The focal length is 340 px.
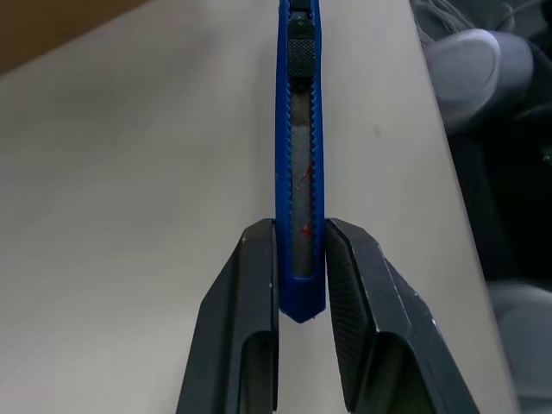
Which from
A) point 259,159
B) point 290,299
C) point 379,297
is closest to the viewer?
point 379,297

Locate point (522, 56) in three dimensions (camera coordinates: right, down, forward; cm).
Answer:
(19.7, -12.2, 26.7)

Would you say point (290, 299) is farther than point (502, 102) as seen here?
No

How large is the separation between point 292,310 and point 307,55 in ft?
0.26

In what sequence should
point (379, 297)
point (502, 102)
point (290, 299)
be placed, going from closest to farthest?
point (379, 297), point (290, 299), point (502, 102)

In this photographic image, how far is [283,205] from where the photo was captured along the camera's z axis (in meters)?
0.09

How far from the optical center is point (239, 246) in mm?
78

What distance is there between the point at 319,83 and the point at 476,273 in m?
0.09

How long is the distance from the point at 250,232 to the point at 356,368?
0.127 feet

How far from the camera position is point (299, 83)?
0.350 feet

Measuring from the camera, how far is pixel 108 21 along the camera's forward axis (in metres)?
0.13

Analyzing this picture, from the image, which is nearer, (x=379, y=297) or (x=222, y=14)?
(x=379, y=297)

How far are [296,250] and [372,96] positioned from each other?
0.08 meters

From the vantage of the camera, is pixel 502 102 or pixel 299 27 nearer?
pixel 299 27

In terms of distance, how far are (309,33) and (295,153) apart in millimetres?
44

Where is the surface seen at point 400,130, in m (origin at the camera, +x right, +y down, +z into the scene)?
(0.050, -0.031, 0.136)

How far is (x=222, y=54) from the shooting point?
0.14 meters

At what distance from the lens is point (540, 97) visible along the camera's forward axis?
262 mm

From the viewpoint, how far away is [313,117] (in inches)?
4.05

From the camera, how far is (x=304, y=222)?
0.09 meters

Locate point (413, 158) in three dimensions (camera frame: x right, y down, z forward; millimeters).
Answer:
(54, -20, 133)

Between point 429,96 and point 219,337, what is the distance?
0.431 feet

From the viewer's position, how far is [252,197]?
121 millimetres
